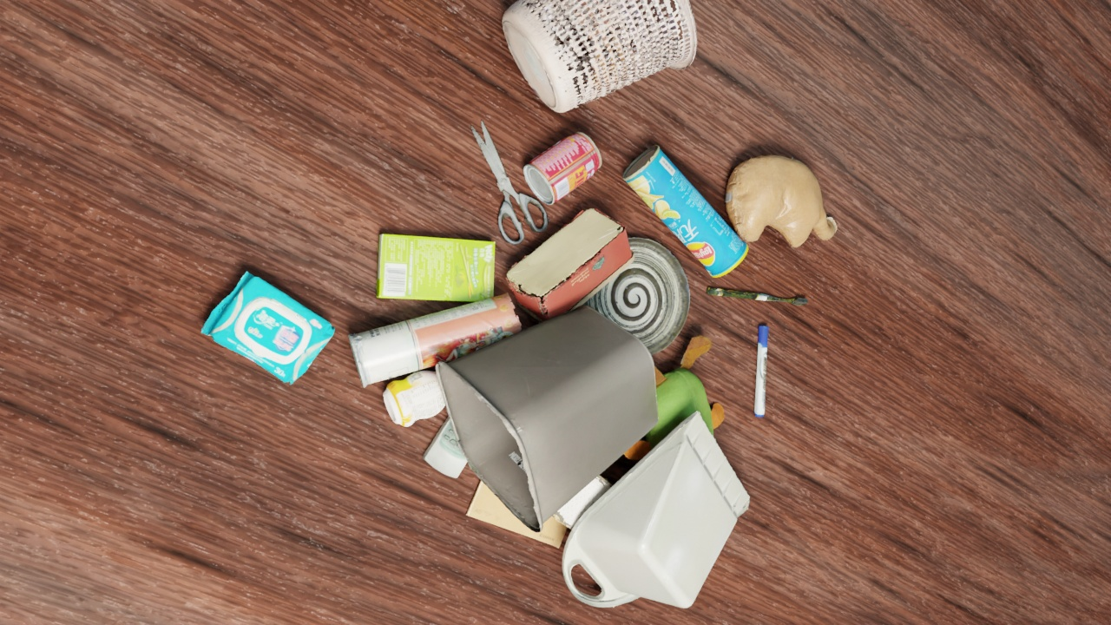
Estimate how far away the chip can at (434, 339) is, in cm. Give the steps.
Edges: (355, 362), (517, 315)
Real size across the view ≈ 22.0 cm
Size in pixels = sqrt((517 - 355)^2 + (362 - 315)^2) = 169 px
Focal length ≈ 800 px
Depth = focal length * real size / size in pixels = 800 * 22.0 / 169 = 104.1 cm
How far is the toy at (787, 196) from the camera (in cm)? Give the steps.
Edges: (729, 220), (834, 220)
Real size across the view ≈ 16.5 cm
Size in pixels = 834 - 729 = 105 px
Depth = focal length * real size / size in pixels = 800 * 16.5 / 105 = 125.7 cm
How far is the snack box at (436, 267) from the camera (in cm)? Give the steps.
Edges: (378, 265), (494, 270)
Real size across the view ≈ 15.6 cm
Size in pixels = sqrt((494 - 378)^2 + (270 - 265)^2) = 116 px
Depth = focal length * real size / size in pixels = 800 * 15.6 / 116 = 107.6 cm
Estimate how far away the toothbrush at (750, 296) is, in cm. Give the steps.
Edges: (706, 291), (807, 301)
Real size across the view ≈ 16.2 cm
Size in pixels = sqrt((807 - 706)^2 + (301 - 291)^2) = 101 px
Depth = focal length * real size / size in pixels = 800 * 16.2 / 101 = 128.3 cm
